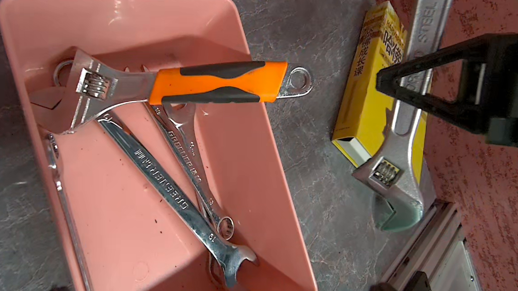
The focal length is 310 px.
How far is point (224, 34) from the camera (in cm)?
24.8
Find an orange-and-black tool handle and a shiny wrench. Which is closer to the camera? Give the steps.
Orange-and-black tool handle: at (242, 80), depth ≈ 22.1 cm
Shiny wrench: at (230, 254), depth ≈ 26.1 cm
Compare the depths: 22.1 < 26.1
Answer: orange-and-black tool handle
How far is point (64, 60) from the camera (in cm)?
22.6
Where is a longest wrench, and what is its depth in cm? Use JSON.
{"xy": [387, 175], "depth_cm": 28.4}
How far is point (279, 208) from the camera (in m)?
0.24
